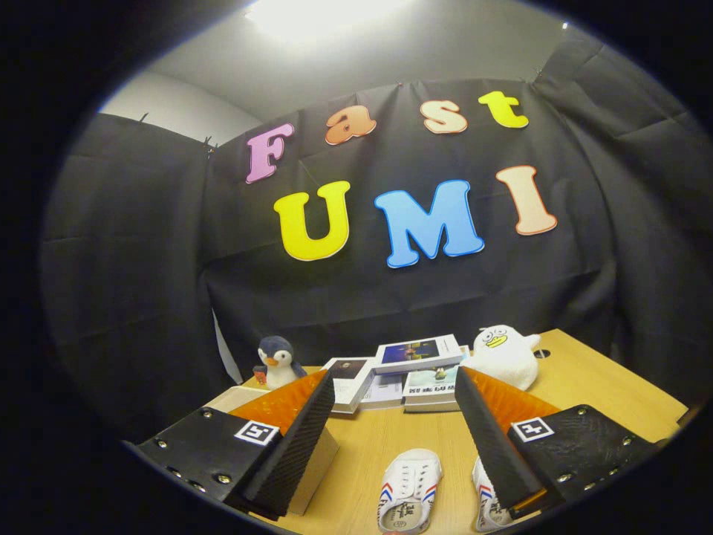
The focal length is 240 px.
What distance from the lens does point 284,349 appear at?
0.637 metres

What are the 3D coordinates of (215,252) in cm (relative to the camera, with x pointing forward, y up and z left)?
(111.7, 9.6, 74.2)

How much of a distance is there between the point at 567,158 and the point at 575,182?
5.23 inches

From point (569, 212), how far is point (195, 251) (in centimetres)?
168.5

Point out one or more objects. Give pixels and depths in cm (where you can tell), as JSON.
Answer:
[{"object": "smooth wooden table", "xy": [603, 394]}, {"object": "pale box", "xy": [313, 461]}, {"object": "round white plush duck", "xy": [503, 357], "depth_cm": 42.5}, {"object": "plush penguin", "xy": [278, 361], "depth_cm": 61.5}]

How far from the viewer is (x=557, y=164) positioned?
0.647 meters

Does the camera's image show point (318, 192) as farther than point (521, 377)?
Yes

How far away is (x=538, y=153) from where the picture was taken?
682mm

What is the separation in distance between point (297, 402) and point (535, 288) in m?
0.907

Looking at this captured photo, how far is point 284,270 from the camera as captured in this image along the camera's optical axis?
3.330 ft

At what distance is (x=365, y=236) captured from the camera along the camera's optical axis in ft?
3.001

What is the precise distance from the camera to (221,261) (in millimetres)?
1105

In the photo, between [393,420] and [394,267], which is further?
[394,267]

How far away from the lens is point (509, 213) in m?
0.745

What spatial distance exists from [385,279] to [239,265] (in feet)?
2.289

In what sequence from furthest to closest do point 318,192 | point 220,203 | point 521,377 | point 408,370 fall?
point 220,203, point 318,192, point 408,370, point 521,377

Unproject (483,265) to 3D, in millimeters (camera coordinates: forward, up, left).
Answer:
(790, 11, -454)

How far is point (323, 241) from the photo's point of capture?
3.152 feet
